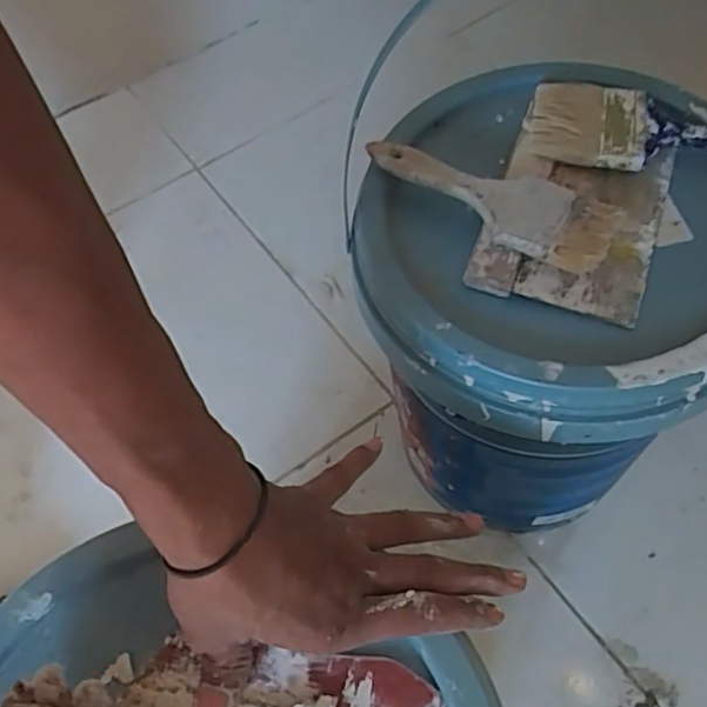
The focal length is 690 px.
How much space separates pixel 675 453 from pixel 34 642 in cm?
69.0

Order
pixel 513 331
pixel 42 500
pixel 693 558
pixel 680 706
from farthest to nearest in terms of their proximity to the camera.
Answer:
pixel 42 500, pixel 693 558, pixel 680 706, pixel 513 331

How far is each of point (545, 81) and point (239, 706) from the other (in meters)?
0.506

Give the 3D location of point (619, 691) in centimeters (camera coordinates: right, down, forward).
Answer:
(26.6, 33.8, 66.9)

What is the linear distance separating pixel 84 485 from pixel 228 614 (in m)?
0.592

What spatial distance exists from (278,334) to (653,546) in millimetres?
539

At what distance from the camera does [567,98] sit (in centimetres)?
54.3

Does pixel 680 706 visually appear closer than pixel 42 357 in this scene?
No

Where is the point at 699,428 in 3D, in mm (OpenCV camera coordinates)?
(409, 89, 800)

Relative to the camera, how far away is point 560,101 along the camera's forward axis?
0.537 metres

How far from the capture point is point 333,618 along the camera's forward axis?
32.5 cm

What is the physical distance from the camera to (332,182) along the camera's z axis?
1092mm

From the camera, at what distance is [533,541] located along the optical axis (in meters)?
0.742

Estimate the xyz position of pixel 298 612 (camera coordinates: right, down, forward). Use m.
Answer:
(-0.025, 0.118, 0.312)

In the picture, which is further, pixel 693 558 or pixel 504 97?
pixel 693 558

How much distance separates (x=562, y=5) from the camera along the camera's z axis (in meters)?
1.195

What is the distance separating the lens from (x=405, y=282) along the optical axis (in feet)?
1.547

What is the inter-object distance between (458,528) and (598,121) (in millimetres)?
329

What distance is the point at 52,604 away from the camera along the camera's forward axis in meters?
0.380

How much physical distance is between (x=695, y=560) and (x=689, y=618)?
0.217 ft

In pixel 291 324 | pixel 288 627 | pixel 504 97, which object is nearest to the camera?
pixel 288 627

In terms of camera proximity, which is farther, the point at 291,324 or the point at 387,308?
the point at 291,324

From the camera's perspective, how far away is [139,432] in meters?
0.254
